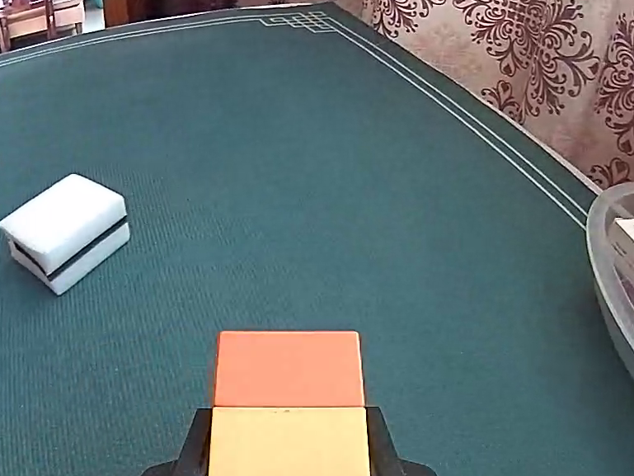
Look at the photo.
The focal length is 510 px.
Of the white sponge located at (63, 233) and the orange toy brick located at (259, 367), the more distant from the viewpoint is the white sponge.
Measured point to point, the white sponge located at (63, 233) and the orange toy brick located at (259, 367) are 15.1 cm apart.
